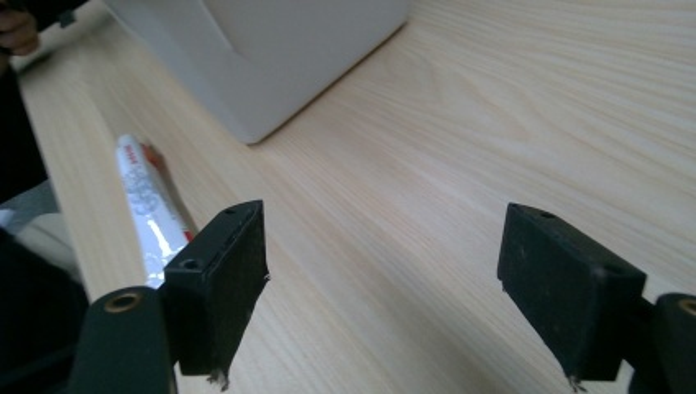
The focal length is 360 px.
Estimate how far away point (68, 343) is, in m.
0.278
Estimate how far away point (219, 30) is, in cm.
17.4
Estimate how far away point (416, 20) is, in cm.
26.3
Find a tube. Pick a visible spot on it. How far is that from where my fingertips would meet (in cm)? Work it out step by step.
Where the fingertips would meet: pixel (375, 217), depth ≈ 11.2 cm
Tube: pixel (151, 214), depth ≈ 21.4 cm
Ahead = object depth - fingertip depth = 21.4 - 11.2 = 10.2 cm
Right of the fingertips ≈ -12.7 cm
Down from the fingertips ≈ 0.4 cm
Total distance = sqrt(ahead^2 + right^2 + down^2) = sqrt(10.2^2 + (-12.7)^2 + 0.4^2) = 16.3 cm
